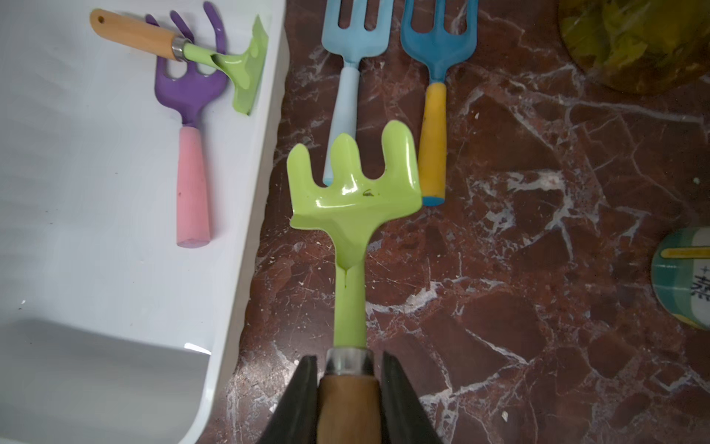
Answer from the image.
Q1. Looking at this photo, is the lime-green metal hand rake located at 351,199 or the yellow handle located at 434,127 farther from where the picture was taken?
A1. The yellow handle.

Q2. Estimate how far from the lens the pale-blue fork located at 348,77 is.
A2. 22.6 centimetres.

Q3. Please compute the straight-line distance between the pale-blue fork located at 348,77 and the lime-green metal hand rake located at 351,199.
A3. 14.7 centimetres.

